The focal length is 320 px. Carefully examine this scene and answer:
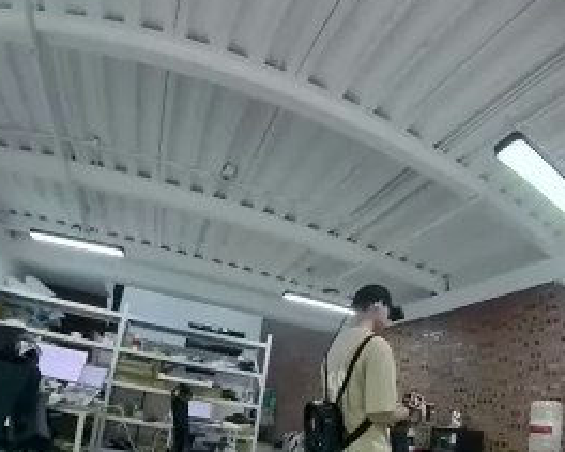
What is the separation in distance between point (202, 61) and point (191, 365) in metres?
3.38

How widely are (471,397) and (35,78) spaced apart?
15.996 feet

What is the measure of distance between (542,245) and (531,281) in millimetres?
436

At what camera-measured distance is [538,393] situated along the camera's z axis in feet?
7.32

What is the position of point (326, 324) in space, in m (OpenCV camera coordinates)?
(0.741, 1.606, 5.156)

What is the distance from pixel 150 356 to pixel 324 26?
145.15 inches

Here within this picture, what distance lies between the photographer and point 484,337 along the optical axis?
9.990 feet

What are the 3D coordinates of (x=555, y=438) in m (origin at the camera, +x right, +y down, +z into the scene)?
(2.062, 1.394, 1.612)

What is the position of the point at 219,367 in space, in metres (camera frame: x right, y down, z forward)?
(-0.823, 1.783, 3.811)

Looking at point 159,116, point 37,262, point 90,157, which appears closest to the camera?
point 159,116

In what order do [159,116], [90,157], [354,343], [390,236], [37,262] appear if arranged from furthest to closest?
[37,262]
[390,236]
[90,157]
[159,116]
[354,343]

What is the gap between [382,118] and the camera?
2171 millimetres

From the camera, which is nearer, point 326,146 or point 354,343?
point 354,343

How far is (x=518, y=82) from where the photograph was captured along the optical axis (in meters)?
1.72

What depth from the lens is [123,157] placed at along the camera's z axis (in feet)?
9.31

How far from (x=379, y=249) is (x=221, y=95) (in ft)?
7.88

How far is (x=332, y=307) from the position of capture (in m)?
4.37

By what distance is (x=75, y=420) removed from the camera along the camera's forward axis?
2.77 metres

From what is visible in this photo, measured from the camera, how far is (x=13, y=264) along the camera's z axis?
13.562 feet

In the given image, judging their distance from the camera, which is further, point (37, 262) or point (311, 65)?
point (37, 262)

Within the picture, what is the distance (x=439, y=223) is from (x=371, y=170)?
995 mm

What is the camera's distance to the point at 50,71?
80.14 inches

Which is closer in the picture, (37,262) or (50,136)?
(50,136)
